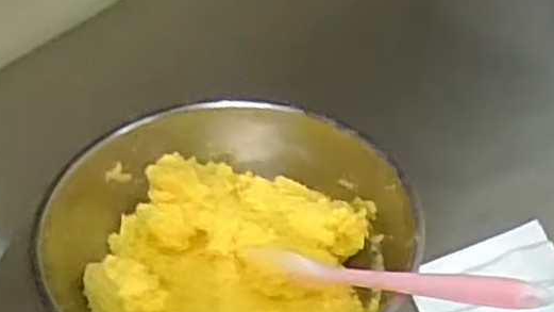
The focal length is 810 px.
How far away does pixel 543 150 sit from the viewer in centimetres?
157.4

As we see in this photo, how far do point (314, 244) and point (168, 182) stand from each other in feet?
0.41

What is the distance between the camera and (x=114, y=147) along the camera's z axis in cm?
66.0

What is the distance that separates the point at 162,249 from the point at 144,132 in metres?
0.10

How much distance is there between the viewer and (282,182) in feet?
2.12

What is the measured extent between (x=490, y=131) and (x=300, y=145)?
0.98m

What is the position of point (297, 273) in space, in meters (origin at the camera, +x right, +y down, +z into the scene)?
(0.015, 0.086, 0.594)

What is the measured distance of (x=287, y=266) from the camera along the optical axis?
59.2cm

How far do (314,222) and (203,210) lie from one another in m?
0.09

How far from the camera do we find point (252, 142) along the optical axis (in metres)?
0.69

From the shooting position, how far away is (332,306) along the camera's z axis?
0.57m

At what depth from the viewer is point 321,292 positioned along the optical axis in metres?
0.59

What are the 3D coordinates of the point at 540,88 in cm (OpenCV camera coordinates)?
(48.8, -12.5, 147.5)

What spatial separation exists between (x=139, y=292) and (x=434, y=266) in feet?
0.77

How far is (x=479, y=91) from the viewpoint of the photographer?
1.58m

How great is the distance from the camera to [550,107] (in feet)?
4.93

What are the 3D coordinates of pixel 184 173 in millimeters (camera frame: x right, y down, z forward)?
(-71, 14, 650)
